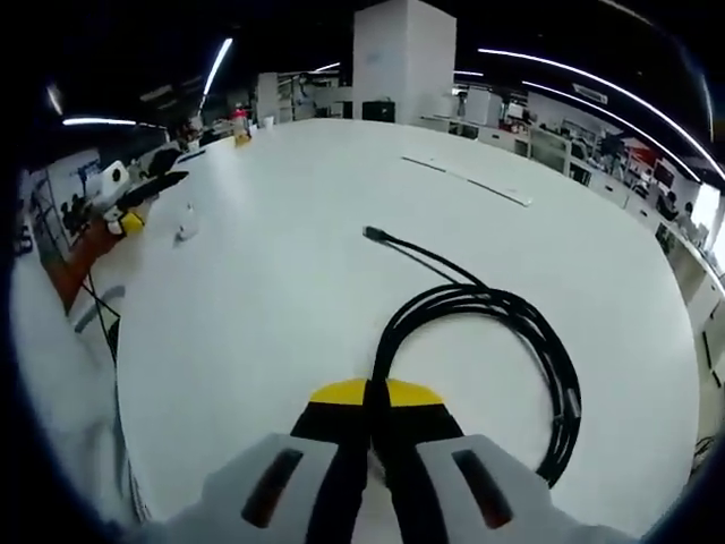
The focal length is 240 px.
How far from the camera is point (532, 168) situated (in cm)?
62.5

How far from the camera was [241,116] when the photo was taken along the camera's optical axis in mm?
753

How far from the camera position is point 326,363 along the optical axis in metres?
0.141

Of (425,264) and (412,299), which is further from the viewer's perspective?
(425,264)

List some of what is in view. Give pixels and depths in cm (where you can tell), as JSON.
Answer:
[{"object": "cable", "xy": [500, 323]}, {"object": "bottle", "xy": [240, 121], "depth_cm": 76.6}, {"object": "adapter", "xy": [187, 224], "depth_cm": 24.5}]

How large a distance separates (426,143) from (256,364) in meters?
0.789

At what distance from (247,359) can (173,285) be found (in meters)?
0.144

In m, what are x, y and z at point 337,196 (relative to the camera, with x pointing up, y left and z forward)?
(0.115, 0.055, 0.328)

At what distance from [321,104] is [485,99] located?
5.026m

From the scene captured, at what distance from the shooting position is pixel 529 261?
0.226 m

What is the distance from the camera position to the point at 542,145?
1400mm

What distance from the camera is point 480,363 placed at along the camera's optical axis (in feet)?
0.461

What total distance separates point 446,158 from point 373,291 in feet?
1.662

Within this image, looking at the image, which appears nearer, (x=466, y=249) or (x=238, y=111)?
(x=466, y=249)

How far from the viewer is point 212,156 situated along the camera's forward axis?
2.416 feet

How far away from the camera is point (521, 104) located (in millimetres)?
4019

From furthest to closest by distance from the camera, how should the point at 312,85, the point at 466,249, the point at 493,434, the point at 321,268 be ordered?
the point at 312,85
the point at 466,249
the point at 321,268
the point at 493,434

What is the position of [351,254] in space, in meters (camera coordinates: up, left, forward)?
(0.021, 0.022, 0.224)
